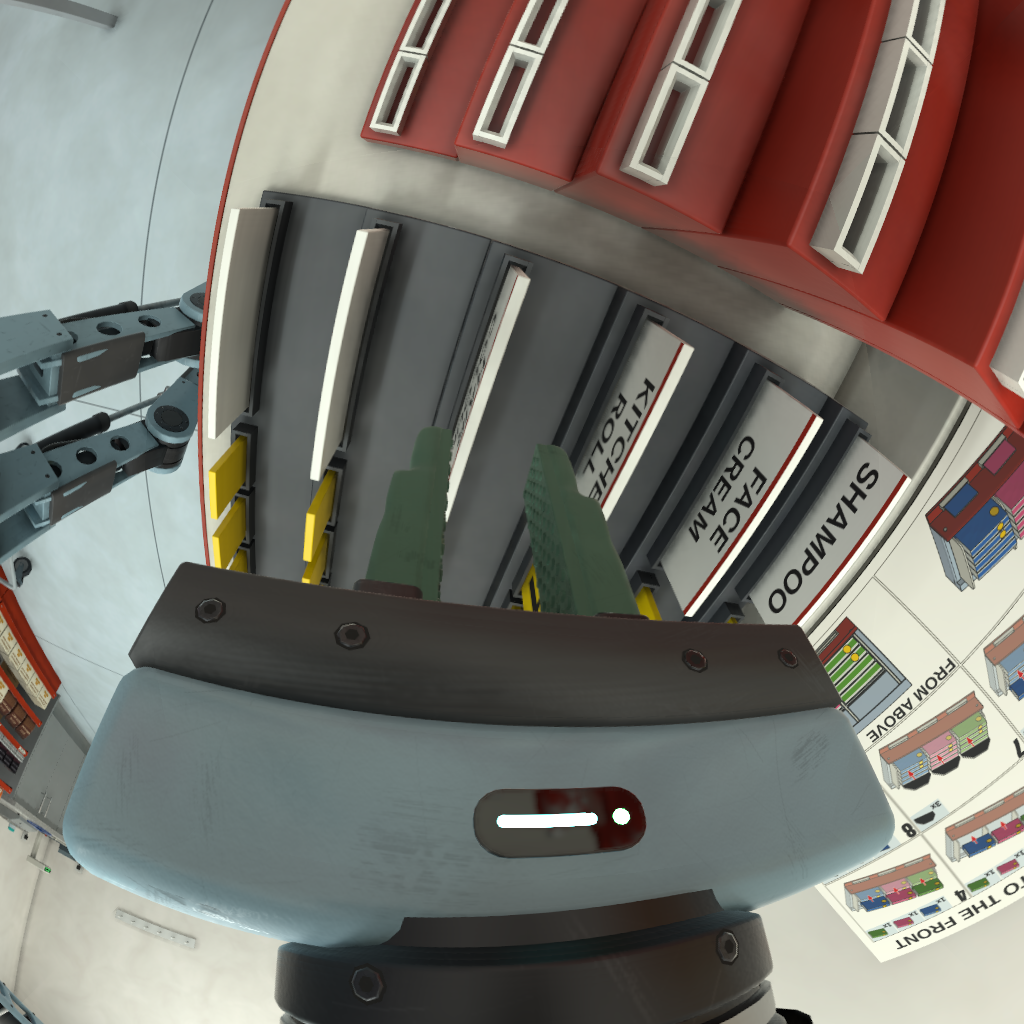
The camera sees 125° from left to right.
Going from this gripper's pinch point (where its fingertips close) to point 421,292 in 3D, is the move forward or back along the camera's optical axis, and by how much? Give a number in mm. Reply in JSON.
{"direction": "forward", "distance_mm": 68}

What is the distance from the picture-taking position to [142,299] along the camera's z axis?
2.842 feet

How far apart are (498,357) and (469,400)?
0.036 meters

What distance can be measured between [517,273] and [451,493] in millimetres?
100

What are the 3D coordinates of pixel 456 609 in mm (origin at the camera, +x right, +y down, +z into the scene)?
(-8, 14, 66)

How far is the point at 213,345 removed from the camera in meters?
0.185

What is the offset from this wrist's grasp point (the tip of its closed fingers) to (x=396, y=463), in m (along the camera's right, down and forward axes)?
(-0.062, -0.013, 0.124)

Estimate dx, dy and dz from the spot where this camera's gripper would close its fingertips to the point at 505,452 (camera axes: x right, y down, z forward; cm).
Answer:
(0.4, -1.7, 10.9)

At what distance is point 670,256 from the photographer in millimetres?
230

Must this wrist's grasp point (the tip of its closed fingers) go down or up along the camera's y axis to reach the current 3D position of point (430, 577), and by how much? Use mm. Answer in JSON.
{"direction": "down", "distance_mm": 29}

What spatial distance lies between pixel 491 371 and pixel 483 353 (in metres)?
0.029

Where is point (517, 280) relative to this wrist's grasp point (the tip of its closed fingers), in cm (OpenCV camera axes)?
(0.9, -6.9, 0.7)

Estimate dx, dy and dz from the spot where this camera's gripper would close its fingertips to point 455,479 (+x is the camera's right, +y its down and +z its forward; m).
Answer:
(-0.018, 0.002, 0.054)

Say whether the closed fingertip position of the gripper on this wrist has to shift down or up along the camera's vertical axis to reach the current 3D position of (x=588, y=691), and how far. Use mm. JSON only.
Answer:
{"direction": "down", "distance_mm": 40}

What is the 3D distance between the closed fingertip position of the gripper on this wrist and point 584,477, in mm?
92

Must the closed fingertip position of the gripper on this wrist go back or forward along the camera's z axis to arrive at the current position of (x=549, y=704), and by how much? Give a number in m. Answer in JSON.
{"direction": "back", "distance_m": 0.096}

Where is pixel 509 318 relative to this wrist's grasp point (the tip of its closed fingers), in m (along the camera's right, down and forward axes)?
(0.006, -0.057, 0.016)

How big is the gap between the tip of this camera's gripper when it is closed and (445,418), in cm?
10.5

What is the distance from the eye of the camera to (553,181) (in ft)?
0.568

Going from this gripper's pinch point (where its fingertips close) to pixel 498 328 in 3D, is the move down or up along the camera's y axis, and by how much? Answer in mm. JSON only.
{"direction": "up", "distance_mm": 55}
